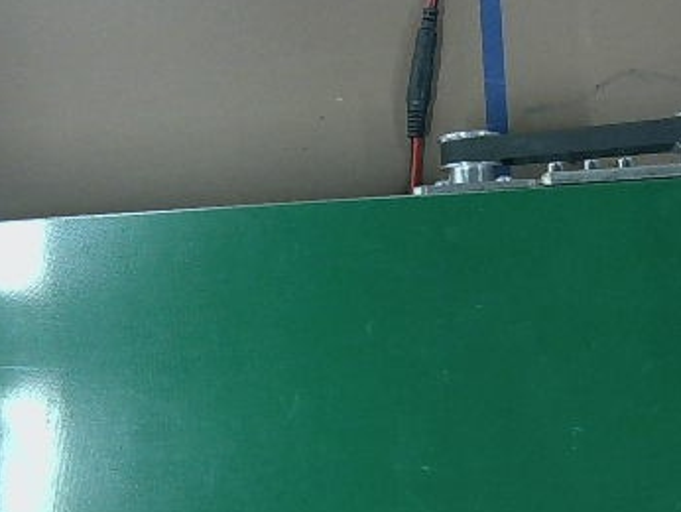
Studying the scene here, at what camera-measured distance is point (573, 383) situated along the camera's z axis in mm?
360

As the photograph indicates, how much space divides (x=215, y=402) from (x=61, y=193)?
0.14 m

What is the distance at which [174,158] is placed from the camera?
0.44 meters

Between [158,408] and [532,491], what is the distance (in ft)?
0.51

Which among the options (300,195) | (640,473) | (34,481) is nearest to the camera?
(640,473)

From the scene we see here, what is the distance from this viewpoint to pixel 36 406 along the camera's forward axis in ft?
1.25

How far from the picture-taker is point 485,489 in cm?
36.1

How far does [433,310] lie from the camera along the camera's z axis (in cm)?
36.7

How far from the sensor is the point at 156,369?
37.7cm

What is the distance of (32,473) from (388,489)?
14.4cm

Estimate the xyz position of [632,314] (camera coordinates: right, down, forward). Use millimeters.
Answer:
(119, 23, 359)

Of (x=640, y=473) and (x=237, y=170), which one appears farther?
(x=237, y=170)

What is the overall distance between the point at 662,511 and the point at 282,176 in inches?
8.99

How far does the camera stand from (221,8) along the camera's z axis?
17.53 inches

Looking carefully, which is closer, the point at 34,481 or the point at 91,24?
the point at 34,481

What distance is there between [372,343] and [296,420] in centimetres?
4.4

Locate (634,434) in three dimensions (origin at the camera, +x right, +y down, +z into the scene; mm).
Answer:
(120, 72, 356)

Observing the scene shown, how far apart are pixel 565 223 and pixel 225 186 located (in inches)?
6.51

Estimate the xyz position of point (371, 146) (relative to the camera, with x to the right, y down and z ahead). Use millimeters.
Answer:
(15, -51, 436)

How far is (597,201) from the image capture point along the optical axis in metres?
0.36

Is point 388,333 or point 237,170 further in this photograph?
point 237,170

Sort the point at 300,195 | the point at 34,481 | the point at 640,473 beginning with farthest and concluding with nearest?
the point at 300,195 → the point at 34,481 → the point at 640,473

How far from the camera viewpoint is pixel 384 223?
37.0 centimetres
